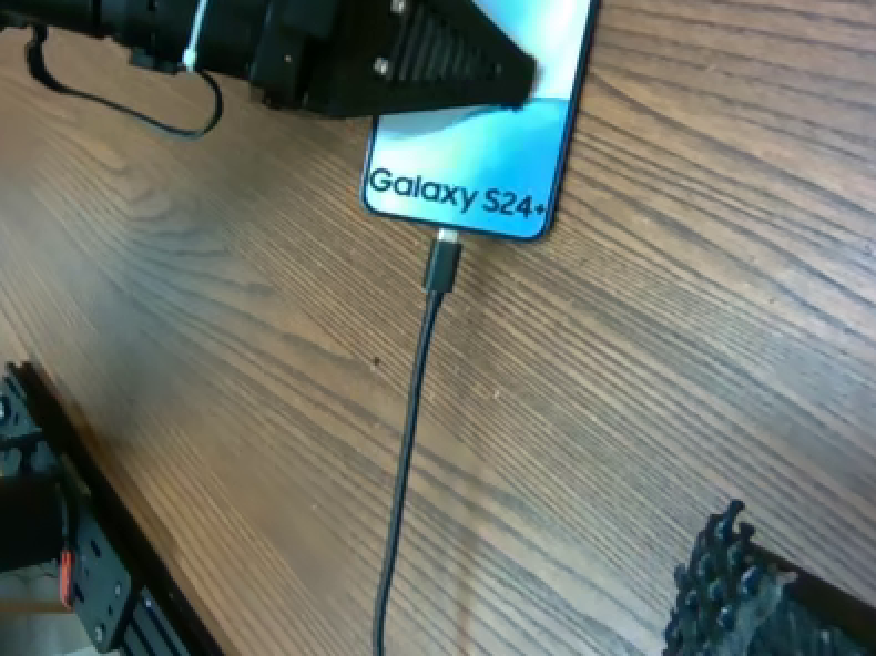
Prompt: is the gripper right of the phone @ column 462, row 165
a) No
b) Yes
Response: a

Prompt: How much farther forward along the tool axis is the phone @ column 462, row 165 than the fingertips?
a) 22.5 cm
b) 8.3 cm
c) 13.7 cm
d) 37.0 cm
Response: a

